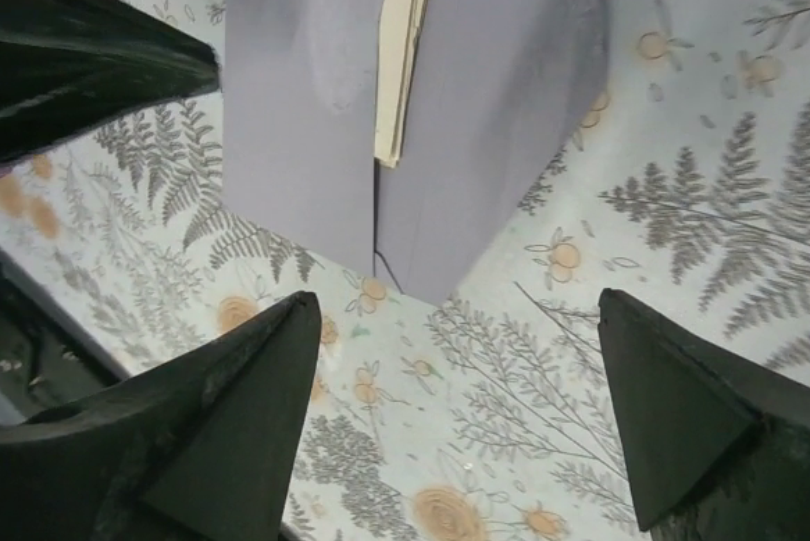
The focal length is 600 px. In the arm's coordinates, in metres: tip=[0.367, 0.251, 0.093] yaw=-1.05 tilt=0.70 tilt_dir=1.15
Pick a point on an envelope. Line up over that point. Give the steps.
Envelope: pixel (405, 221)
Spot straight below the gripper: (562, 211)
Offset right in the image ≈ -0.069 m
Offset up in the image ≈ -0.014 m
Image right, in the arm's axes = (cos(yaw), sin(yaw)) = (cos(-1.05), sin(-1.05)) = (0.498, -0.867)
Image up, in the arm's axes = (-sin(yaw), cos(yaw)) = (0.867, 0.498)
Move = offset right × image right + offset up × image up = -0.069 × (0.498, -0.867) + (-0.014) × (0.867, 0.498) = (-0.046, 0.053) m
New position = tip + move = (0.367, 0.251) + (-0.046, 0.053) = (0.321, 0.304) m
Length of the move = √((-0.046)² + 0.053²) = 0.070 m
Lined up before moving (within 0.02 m)? 0.070 ≥ 0.02, so no
